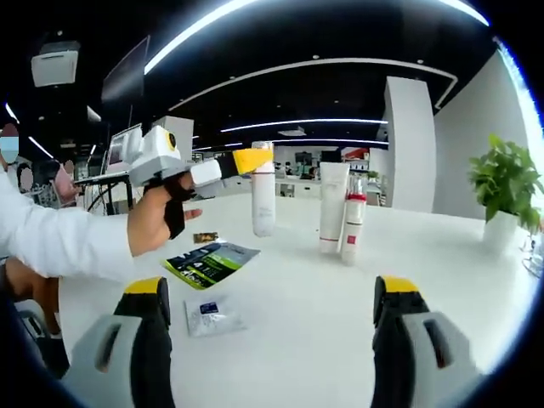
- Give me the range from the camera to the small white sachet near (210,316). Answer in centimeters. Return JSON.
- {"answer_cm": 17}
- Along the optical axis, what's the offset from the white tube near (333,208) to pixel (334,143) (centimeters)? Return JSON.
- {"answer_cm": 444}
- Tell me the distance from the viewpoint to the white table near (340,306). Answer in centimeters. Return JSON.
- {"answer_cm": 19}
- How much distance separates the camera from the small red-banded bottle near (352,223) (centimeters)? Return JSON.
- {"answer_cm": 29}
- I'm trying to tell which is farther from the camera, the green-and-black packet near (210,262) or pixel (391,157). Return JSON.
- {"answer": "pixel (391,157)"}
